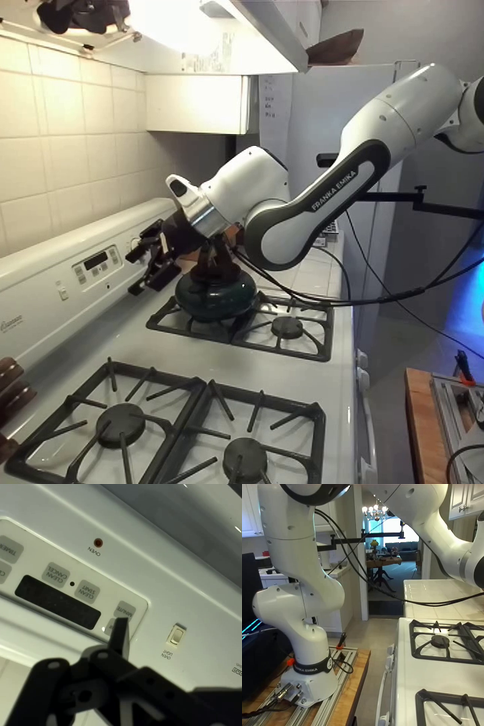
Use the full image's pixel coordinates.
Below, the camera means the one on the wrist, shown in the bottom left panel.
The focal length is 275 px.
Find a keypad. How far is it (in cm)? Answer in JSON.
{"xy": [33, 540], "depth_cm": 21.5}
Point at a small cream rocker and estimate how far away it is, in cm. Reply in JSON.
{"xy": [176, 635], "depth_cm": 28.2}
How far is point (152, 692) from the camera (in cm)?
8.6
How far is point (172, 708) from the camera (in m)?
0.079
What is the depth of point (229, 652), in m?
0.316
